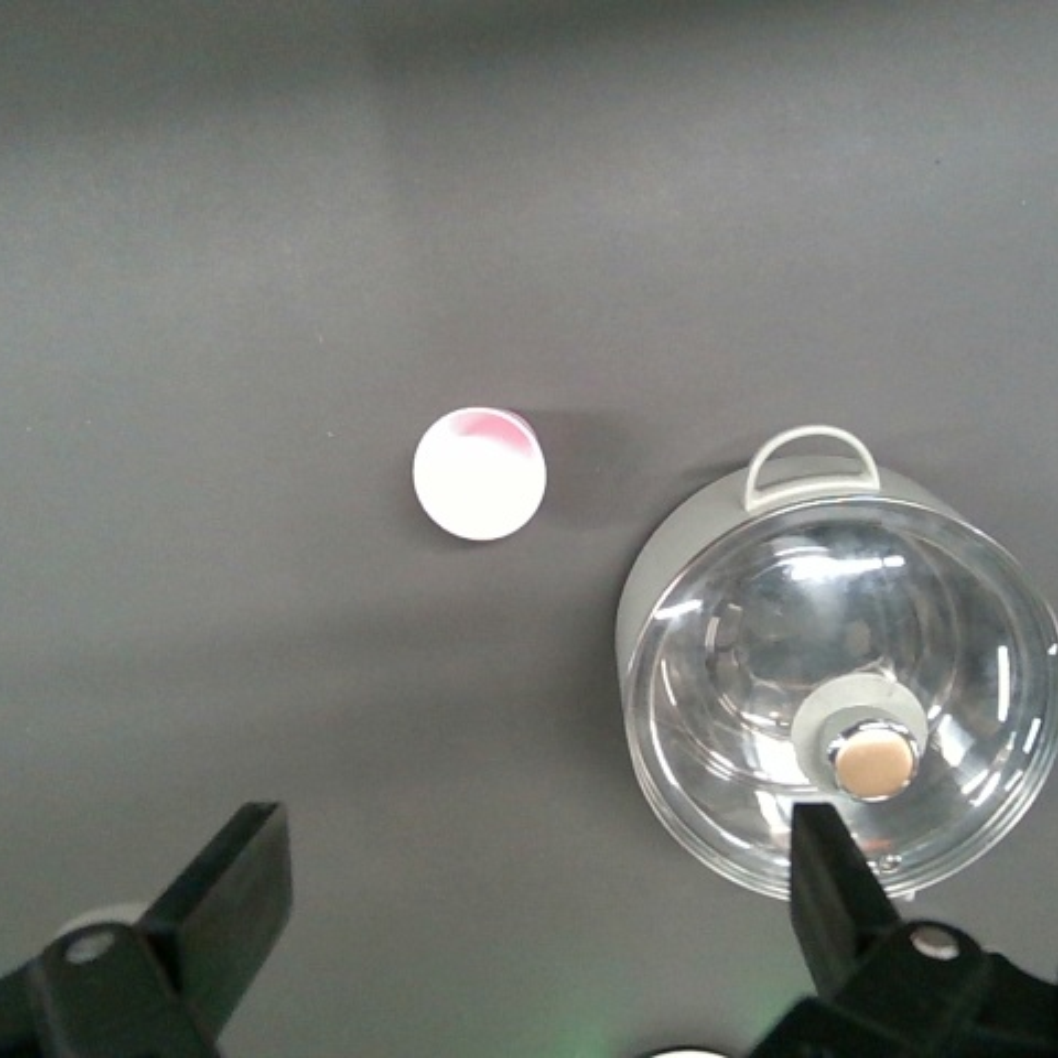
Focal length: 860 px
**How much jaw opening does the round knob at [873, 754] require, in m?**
0.040

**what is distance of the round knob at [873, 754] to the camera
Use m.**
0.409

